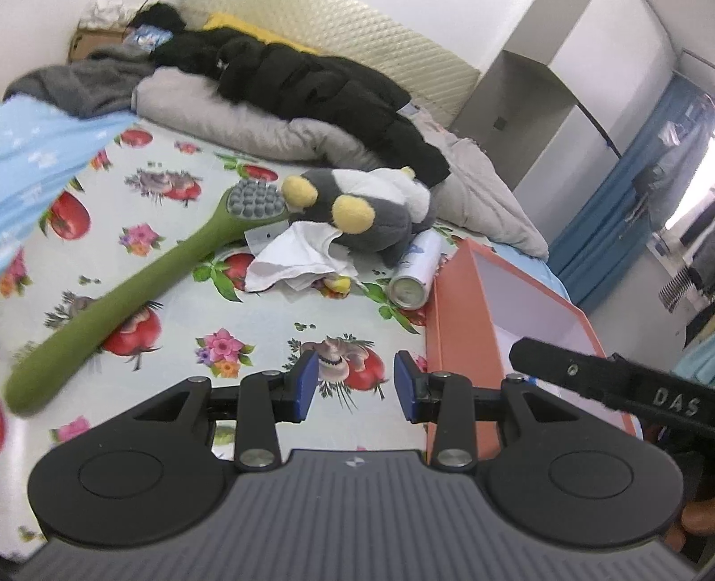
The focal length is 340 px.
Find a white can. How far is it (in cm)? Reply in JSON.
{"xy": [413, 275], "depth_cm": 46.6}
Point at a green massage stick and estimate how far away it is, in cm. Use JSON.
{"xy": [133, 294], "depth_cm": 26.7}
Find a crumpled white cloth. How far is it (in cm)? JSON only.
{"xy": [294, 257], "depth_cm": 40.8}
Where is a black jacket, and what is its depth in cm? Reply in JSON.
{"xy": [312, 93], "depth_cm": 64.4}
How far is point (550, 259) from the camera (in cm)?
233.0
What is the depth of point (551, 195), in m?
1.972
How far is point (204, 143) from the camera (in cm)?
56.6
